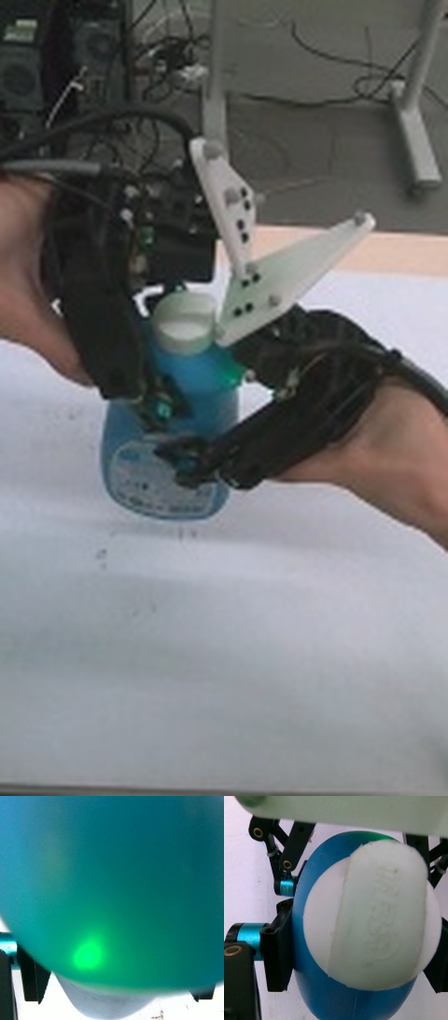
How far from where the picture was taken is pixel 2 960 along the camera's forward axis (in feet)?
0.22

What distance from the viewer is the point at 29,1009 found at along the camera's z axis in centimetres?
21.3

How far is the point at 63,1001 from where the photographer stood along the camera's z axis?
22.1cm

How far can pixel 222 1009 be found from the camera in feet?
0.78

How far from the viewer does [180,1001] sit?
237 mm
